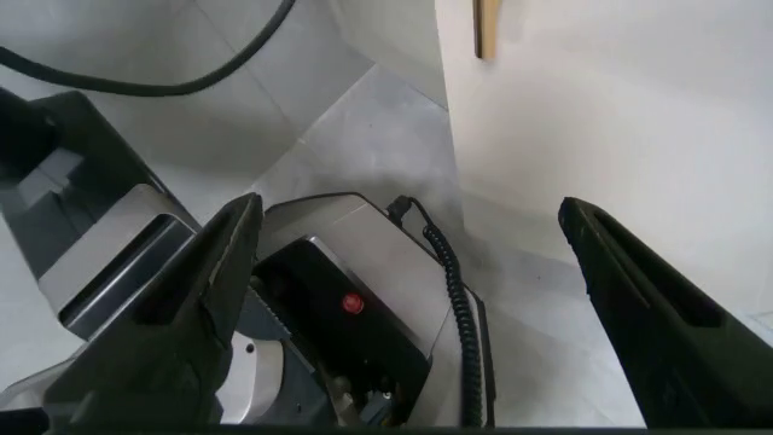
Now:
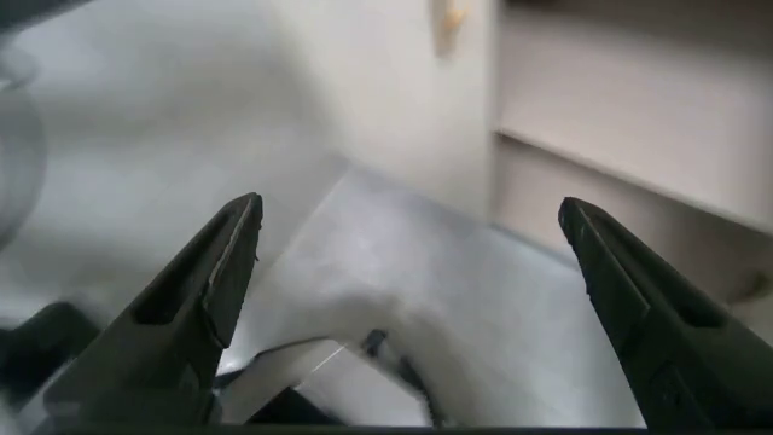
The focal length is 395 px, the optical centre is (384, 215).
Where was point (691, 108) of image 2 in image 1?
out of view
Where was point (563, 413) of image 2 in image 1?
[579, 333]
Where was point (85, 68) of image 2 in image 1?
out of view
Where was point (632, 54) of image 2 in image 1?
out of view
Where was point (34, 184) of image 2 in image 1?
out of view
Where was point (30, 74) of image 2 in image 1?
out of view
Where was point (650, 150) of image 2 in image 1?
out of view
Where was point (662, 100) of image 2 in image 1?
out of view
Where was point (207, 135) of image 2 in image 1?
out of view
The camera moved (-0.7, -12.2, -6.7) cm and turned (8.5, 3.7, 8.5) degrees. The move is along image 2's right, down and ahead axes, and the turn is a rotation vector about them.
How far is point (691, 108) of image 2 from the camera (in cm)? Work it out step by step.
Match in image 1: out of view, so can't triangulate
Estimated depth ~ 52.0 cm
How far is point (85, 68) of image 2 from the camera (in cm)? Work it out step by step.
Match in image 1: out of view, so can't triangulate
Estimated depth ~ 49.4 cm
